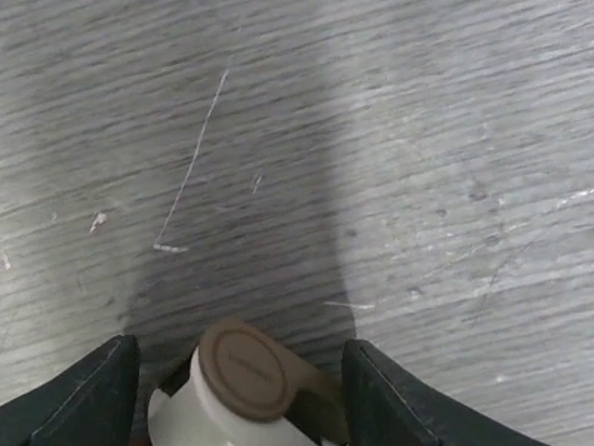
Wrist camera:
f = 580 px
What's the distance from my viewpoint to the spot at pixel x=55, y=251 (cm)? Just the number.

13.6

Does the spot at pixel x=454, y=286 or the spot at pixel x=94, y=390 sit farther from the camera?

spot at pixel x=454, y=286

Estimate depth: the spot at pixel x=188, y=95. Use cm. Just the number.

12.8

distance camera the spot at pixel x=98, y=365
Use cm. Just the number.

11.6

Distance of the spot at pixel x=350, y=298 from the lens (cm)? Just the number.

14.7

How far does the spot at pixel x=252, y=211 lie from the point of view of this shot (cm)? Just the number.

13.8

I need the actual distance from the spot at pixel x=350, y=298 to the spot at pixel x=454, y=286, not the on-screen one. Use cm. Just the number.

2.6

